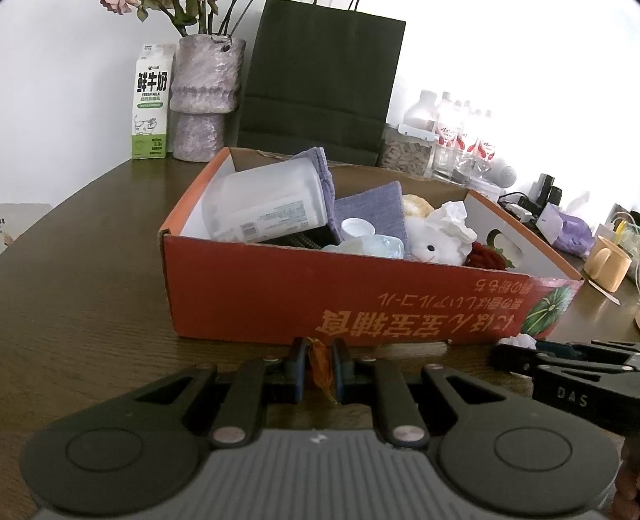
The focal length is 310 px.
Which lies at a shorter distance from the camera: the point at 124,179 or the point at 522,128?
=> the point at 124,179
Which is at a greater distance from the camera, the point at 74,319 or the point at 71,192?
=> the point at 71,192
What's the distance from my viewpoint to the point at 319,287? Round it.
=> approx. 16 centimetres
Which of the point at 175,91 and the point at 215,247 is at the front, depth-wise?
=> the point at 215,247
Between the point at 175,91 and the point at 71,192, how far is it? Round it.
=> approx. 45 centimetres
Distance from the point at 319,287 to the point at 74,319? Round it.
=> approx. 18 centimetres
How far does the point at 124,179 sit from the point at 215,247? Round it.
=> approx. 39 centimetres
